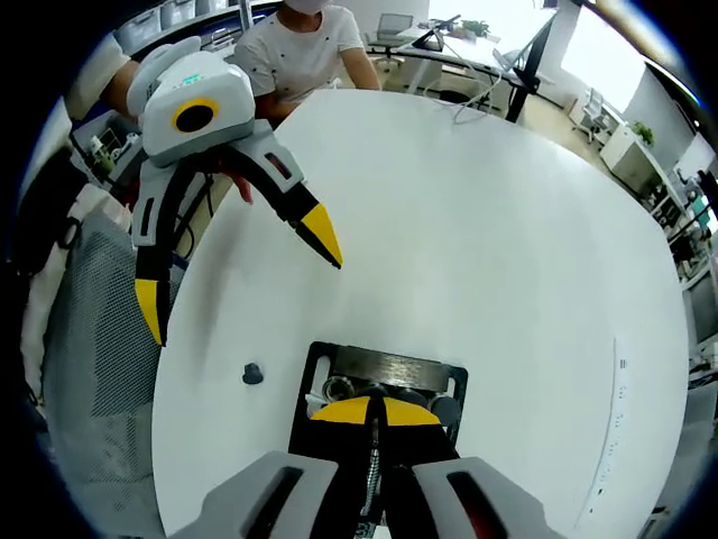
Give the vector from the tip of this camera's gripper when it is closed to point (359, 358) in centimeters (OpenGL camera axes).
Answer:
(-1.1, 1.2, -3.1)

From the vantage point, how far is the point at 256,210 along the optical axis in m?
0.258

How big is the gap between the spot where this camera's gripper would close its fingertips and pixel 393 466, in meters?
0.070

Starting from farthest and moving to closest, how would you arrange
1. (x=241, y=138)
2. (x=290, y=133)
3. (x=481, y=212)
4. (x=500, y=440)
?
(x=290, y=133)
(x=481, y=212)
(x=500, y=440)
(x=241, y=138)

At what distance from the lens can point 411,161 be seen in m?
0.291

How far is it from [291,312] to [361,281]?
73 millimetres

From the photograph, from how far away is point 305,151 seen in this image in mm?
300

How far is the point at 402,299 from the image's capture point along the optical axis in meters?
0.218

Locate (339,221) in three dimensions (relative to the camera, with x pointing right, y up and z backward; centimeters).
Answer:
(-3.3, 6.8, -25.0)

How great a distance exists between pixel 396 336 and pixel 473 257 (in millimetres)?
119

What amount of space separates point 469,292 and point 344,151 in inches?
9.87

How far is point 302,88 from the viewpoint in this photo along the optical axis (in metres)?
0.546

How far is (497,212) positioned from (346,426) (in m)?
0.289

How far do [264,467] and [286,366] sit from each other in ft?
0.516

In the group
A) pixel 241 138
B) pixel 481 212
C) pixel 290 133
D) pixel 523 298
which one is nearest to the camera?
pixel 241 138

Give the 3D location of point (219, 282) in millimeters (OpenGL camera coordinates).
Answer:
(-164, 3, -222)

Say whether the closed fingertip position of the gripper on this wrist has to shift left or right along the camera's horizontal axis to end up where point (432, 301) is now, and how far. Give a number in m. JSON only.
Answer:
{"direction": "right", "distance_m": 0.054}

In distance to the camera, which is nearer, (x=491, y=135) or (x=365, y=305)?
(x=365, y=305)

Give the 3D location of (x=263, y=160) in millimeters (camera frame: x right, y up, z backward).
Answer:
(-77, 90, -141)

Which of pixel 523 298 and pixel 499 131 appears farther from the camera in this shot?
pixel 499 131

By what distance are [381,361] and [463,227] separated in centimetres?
17.9

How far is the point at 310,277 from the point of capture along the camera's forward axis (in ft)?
0.739

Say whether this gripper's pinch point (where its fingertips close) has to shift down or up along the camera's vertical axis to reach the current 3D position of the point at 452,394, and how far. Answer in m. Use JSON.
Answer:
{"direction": "down", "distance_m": 0.033}

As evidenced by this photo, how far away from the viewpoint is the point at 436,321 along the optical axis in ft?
0.689

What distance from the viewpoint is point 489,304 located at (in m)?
0.216

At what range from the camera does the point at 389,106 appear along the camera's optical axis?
0.361 meters

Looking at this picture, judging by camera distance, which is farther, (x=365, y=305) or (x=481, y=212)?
(x=481, y=212)
